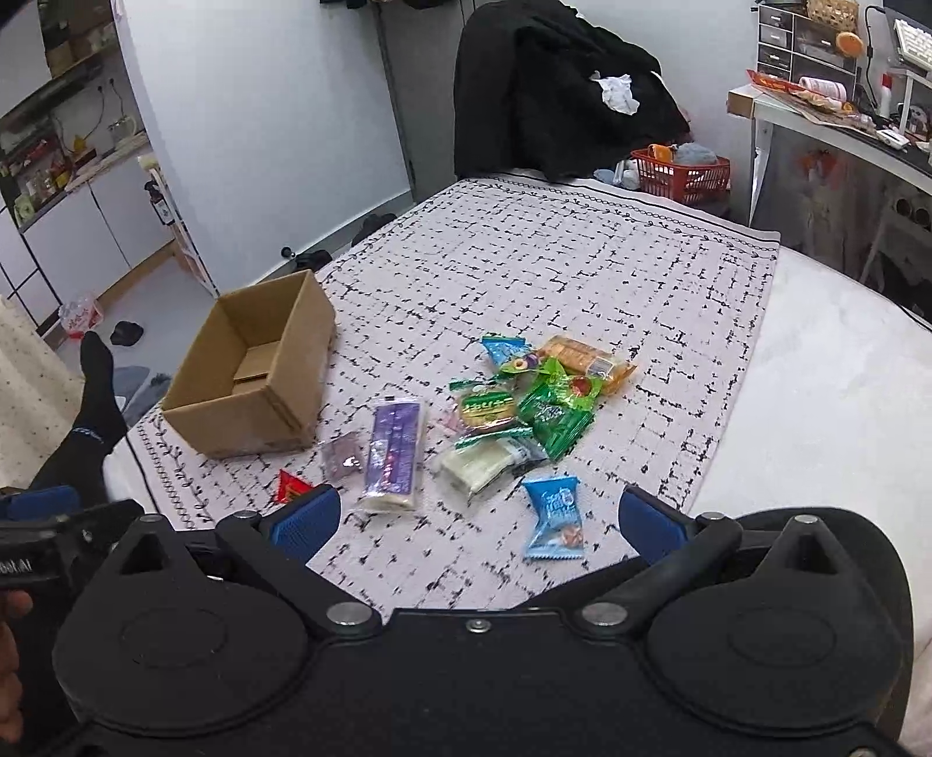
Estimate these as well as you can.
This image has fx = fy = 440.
[INFO] true width of the long purple pack near (393, 451): 0.047 metres.
[INFO] which nearer the long purple pack near (393, 451) vs the red basket: The long purple pack.
[INFO] camera-nearest of the orange pack near (587, 361) and the blue candy: The blue candy.
[INFO] range the orange pack near (587, 361) to the bed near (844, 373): 0.331 metres.
